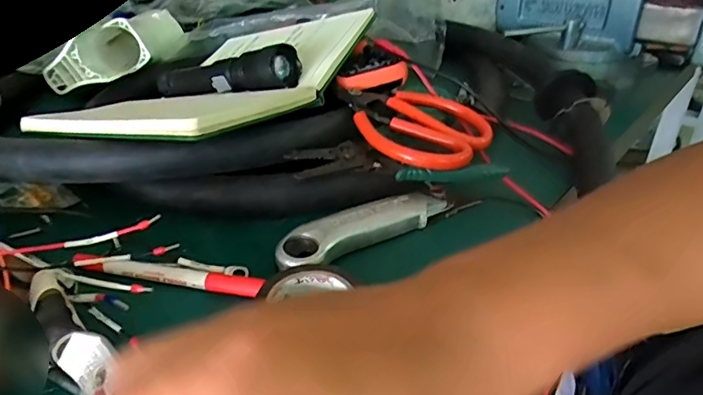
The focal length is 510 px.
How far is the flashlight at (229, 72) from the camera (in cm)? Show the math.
Edges: (156, 80), (300, 64)
Real span parallel to the image plane ~ 13.5 cm
Apparent span = sqrt((300 - 156)**2 + (80 - 64)**2) = 145 px
Depth = focal length * real span / apparent span = 510 * 13.5 / 145 = 47.5 cm
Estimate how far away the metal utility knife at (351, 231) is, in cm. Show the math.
Edges: (275, 261), (445, 199)
Real span parallel to the image plane ~ 13.0 cm
Apparent span = sqrt((445 - 275)**2 + (261 - 199)**2) = 181 px
Depth = focal length * real span / apparent span = 510 * 13.0 / 181 = 36.6 cm
